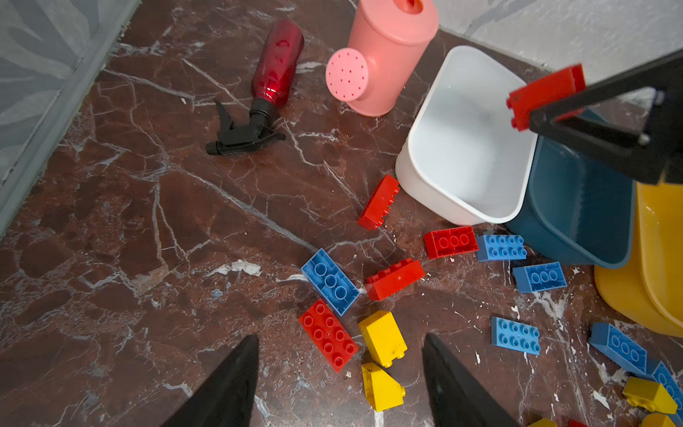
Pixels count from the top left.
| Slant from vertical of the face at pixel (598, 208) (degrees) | 6 |
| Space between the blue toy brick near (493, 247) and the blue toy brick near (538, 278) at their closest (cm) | 1.0 |
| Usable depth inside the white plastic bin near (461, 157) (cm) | 6.1 |
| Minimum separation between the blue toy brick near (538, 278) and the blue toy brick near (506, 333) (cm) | 3.9 |
